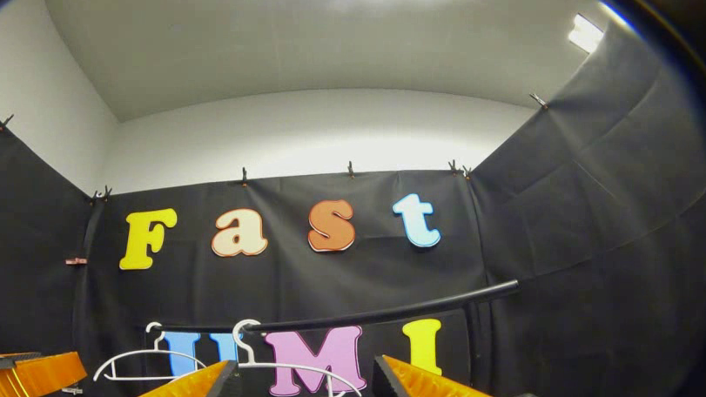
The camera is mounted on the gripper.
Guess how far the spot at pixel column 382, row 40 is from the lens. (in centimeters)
187.5
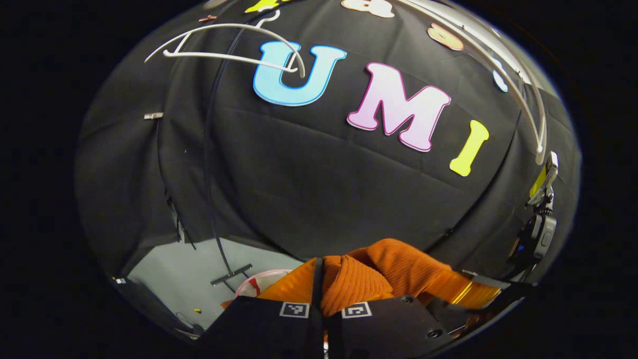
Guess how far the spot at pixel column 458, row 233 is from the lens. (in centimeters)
67.9
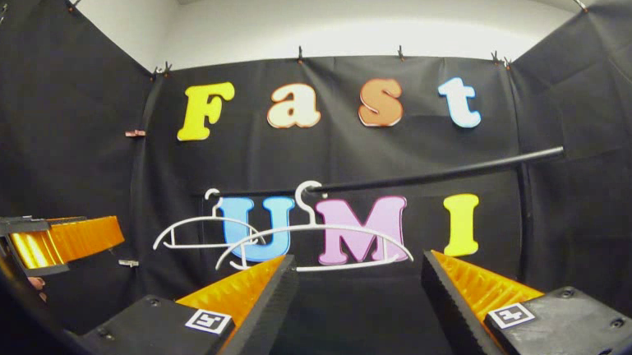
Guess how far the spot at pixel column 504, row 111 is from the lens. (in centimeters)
95.3
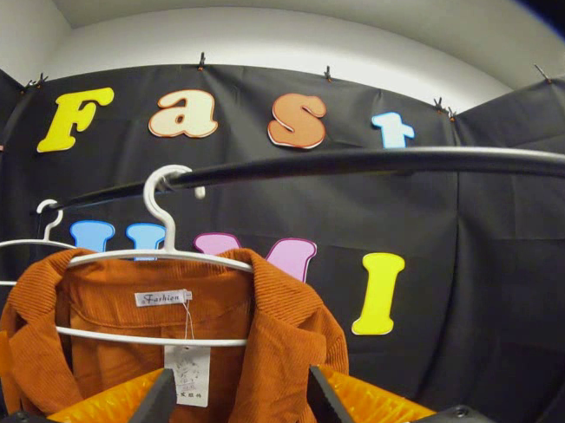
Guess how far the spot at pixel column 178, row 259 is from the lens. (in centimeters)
25.3
